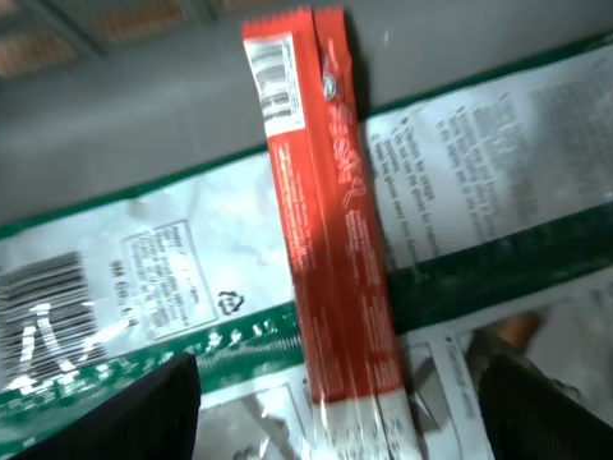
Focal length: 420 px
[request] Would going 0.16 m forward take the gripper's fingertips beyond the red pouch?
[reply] Yes
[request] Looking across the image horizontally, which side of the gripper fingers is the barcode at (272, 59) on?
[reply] Left
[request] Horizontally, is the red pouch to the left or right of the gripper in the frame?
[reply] Left
